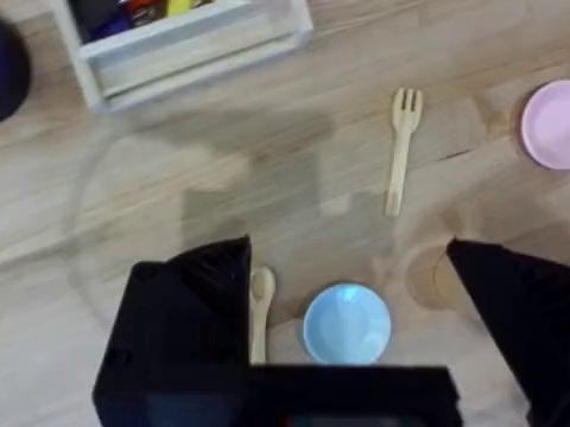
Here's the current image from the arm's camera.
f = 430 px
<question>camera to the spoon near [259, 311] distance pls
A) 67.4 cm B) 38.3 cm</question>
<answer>B</answer>
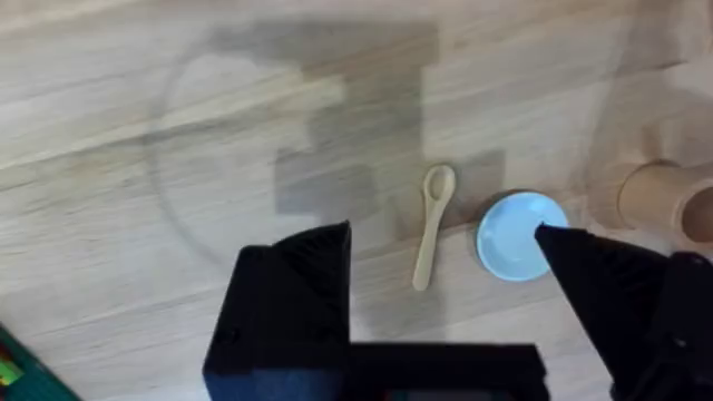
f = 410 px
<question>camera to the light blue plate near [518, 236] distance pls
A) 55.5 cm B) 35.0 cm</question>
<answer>B</answer>
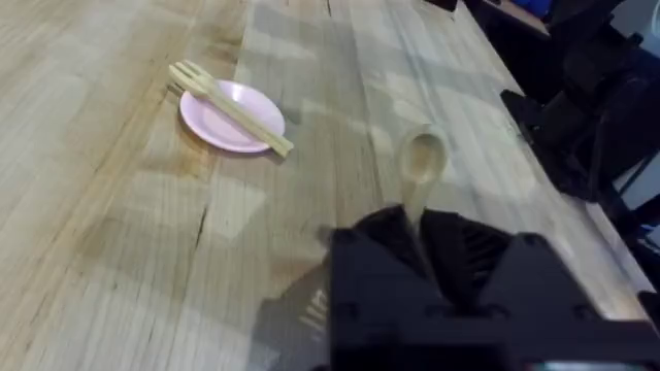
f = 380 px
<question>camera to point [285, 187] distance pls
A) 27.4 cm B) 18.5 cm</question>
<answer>A</answer>
